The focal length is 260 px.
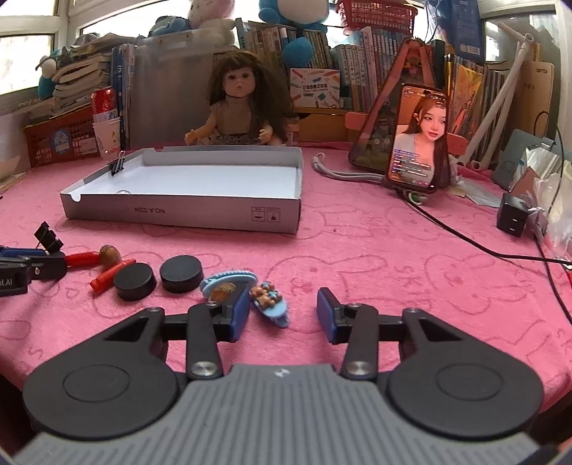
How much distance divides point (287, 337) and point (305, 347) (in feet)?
0.04

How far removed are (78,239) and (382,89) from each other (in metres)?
0.48

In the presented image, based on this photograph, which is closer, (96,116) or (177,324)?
(177,324)

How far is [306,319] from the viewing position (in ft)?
0.54

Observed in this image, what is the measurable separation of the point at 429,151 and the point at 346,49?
1.241ft

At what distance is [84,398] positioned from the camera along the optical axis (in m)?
0.04

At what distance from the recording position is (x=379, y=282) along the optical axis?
19.7 cm

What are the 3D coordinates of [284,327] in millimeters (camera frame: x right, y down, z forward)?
(1, 62, 157)

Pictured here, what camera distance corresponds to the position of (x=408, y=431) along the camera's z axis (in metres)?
0.04

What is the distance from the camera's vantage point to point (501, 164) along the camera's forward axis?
45.6 centimetres

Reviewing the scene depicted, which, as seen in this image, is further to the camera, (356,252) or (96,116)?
(96,116)

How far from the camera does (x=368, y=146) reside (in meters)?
0.43

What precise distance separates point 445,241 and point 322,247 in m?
0.14

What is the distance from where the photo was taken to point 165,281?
178 mm

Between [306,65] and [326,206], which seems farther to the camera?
[306,65]

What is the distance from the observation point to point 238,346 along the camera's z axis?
0.14 meters

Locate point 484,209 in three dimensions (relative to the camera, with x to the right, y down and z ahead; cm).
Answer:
(31.9, -2.9, 33.3)

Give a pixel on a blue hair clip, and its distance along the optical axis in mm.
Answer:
[266,302], 159 mm
